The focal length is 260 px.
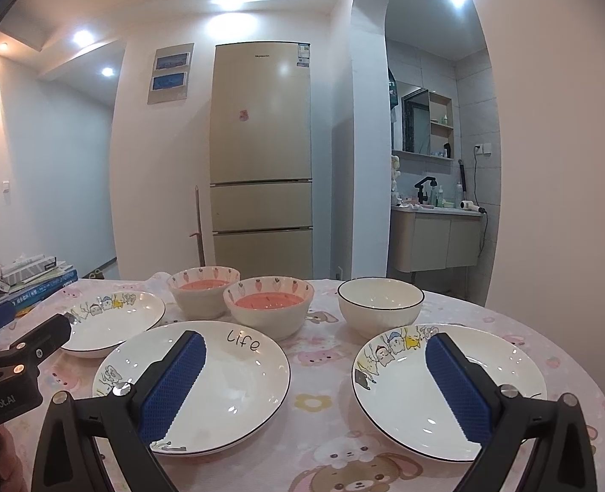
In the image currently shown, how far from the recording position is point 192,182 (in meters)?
1.644

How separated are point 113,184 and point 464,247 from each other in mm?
2633

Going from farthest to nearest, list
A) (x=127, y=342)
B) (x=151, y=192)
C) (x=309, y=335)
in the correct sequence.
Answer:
(x=151, y=192)
(x=309, y=335)
(x=127, y=342)

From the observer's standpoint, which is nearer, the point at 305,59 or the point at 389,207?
the point at 305,59

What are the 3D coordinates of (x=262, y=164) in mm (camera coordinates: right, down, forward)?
(-202, -405, 1251)

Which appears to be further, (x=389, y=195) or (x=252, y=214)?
(x=389, y=195)

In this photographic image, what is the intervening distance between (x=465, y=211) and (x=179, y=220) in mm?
1997

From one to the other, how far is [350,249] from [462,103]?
1793 millimetres

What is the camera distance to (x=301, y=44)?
113.1 centimetres

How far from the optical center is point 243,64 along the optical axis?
111.2cm

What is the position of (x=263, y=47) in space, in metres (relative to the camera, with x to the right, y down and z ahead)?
(-0.223, -1.071, 1.102)

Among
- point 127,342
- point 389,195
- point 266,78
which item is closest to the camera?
point 127,342

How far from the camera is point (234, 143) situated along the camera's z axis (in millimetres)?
1206

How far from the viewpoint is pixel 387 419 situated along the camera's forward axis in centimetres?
18.3

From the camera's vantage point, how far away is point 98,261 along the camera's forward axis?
2781 mm

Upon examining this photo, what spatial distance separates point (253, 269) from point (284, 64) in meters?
1.116

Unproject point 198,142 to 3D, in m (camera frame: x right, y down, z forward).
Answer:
(-0.717, -0.711, 1.601)

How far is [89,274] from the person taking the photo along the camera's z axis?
255.8cm

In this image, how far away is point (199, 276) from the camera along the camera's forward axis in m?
0.442

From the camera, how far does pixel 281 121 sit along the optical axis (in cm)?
122.0

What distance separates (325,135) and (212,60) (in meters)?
1.043

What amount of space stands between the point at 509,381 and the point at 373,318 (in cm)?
17.8

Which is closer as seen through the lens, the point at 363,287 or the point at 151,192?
the point at 363,287
